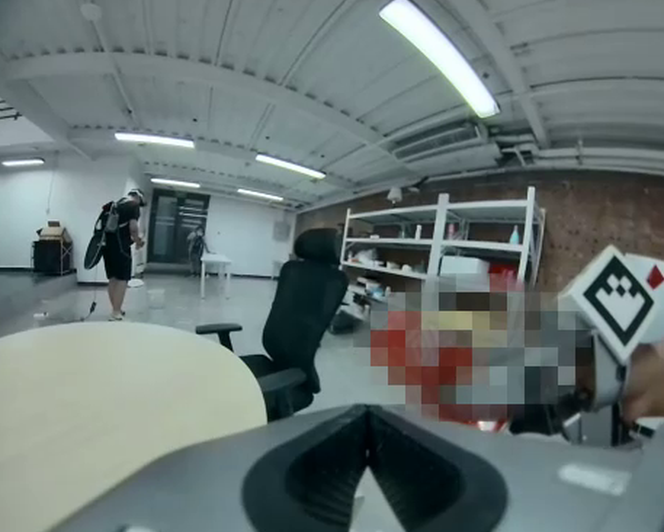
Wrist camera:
| estimated depth of point <353, 390> | 1.49 m |
| point <439, 162> camera range | 2.48 m |
| point <536, 266> z-depth | 1.62 m |
| depth of point <464, 175> | 2.48 m |
| real distance point <439, 162> to point <536, 266> | 1.68 m |
| Euclidean distance point <353, 390> to point <464, 175> | 2.82 m |
| depth to point <211, 133> | 3.03 m |
